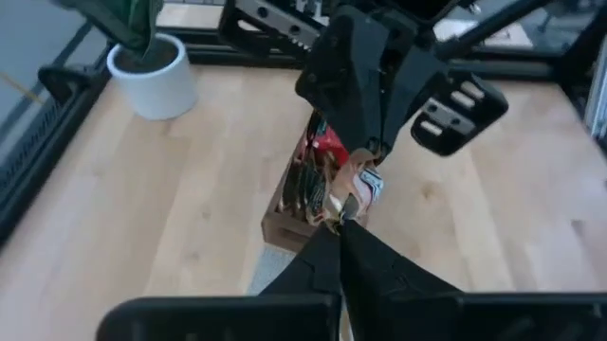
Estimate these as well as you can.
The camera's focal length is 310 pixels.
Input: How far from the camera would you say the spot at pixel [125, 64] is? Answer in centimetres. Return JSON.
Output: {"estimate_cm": 37.9}
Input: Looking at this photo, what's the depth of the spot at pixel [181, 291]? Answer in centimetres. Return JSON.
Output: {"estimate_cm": 29.9}
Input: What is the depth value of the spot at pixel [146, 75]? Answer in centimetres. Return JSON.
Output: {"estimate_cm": 36.6}
